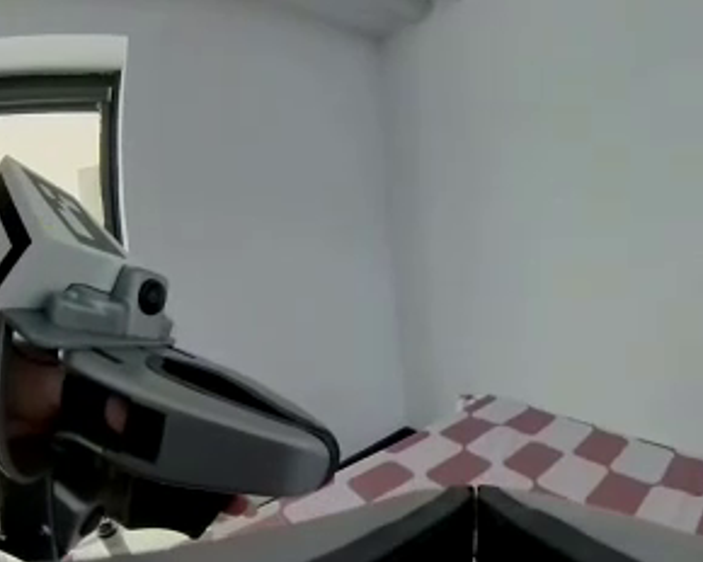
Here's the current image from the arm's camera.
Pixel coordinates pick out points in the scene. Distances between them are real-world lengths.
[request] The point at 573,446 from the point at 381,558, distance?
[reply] Approximately 55.0cm.
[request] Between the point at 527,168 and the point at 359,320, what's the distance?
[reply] Approximately 97.4cm.
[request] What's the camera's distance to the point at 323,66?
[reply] Approximately 150.5cm.
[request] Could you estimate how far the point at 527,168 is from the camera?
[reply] Approximately 108.9cm.
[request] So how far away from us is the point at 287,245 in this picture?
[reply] Approximately 147.9cm.
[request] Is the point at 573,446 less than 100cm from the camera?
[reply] Yes.
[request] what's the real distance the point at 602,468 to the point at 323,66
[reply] Approximately 169.8cm.
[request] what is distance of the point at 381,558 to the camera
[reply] Approximately 6.1cm.
